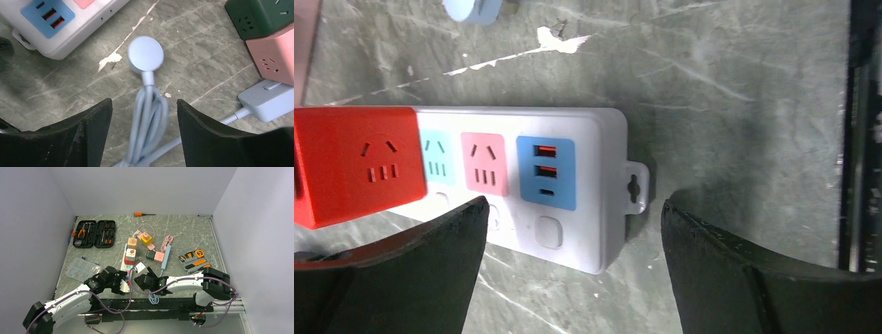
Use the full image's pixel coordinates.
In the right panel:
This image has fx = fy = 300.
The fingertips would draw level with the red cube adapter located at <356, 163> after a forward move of 0.7 inches.
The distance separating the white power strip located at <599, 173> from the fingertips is 1.0 inches.
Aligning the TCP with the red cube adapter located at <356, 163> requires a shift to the left.
